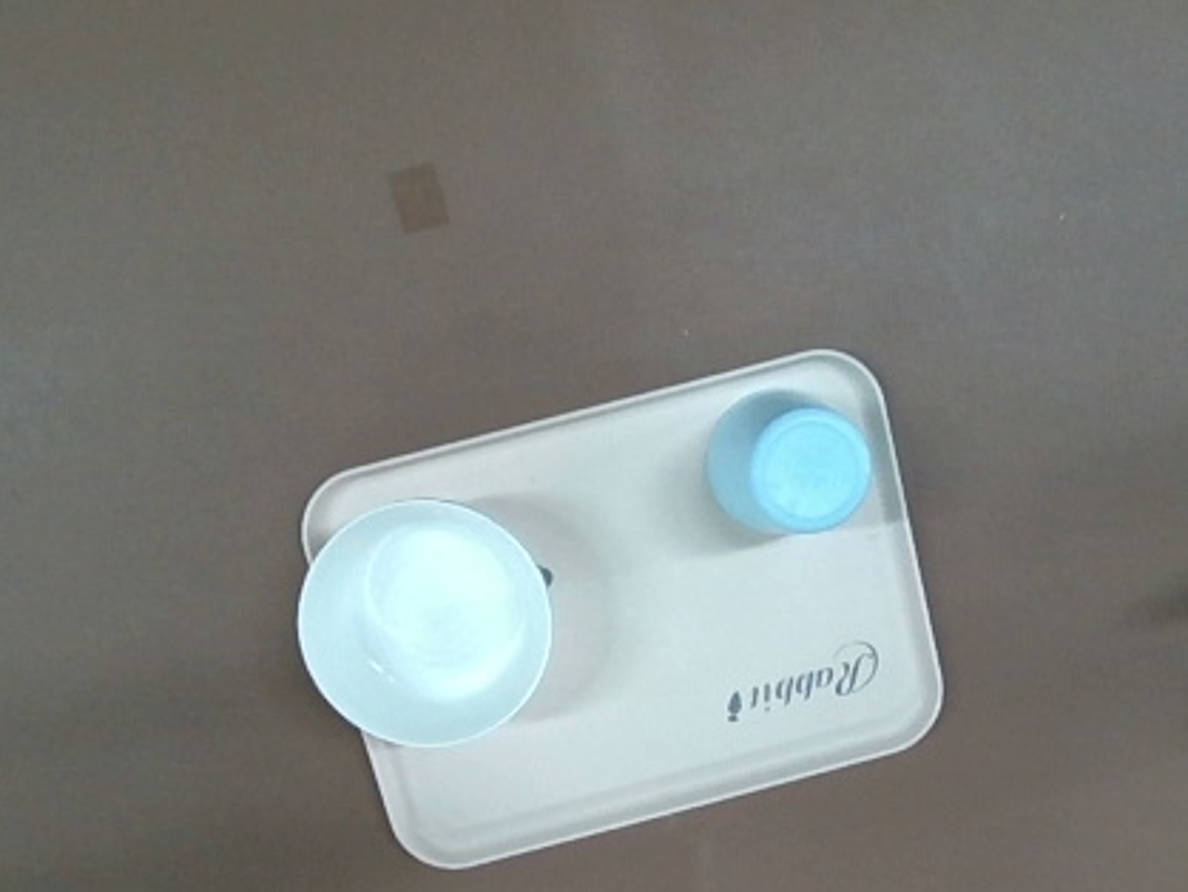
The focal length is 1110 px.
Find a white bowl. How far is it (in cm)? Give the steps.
Position in the image: (424, 600)
Edges: (299, 623), (549, 623)
Span in the image = 549 - 299 = 250 px
Real span ≈ 11.9 cm
Depth = focal length · real span / span in the image = 1110 · 11.9 / 250 = 52.8 cm
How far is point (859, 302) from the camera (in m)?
0.567
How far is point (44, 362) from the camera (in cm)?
54.4
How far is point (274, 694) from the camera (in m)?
0.581
